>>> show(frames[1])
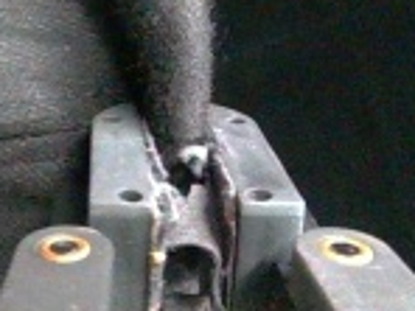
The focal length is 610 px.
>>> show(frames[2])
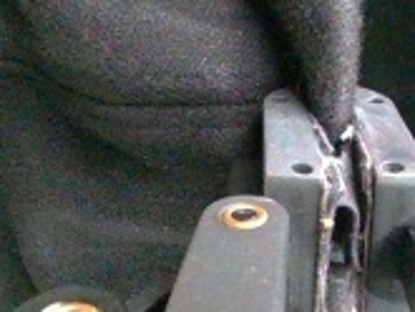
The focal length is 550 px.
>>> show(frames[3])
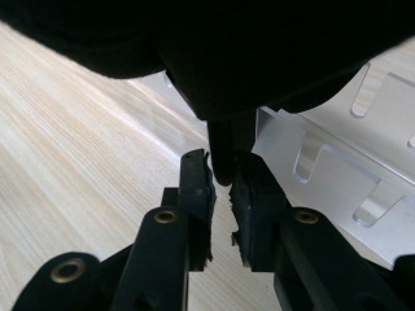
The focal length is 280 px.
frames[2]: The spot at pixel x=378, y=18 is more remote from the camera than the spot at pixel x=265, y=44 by 1.31 meters.
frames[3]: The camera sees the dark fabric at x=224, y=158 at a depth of 0.09 meters.
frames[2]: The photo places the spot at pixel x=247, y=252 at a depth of 0.07 meters.
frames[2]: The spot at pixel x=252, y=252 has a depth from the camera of 0.07 meters.
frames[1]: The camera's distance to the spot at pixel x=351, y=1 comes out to 1.21 meters.
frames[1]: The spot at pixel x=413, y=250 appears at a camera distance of 1.30 meters.
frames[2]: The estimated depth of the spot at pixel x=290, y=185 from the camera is 0.08 meters.
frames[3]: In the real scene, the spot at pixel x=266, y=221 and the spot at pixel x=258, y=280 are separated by 0.11 meters, point to point.
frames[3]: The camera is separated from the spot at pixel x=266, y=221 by 0.08 meters.
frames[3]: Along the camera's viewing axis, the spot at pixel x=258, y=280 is 0.17 meters out.
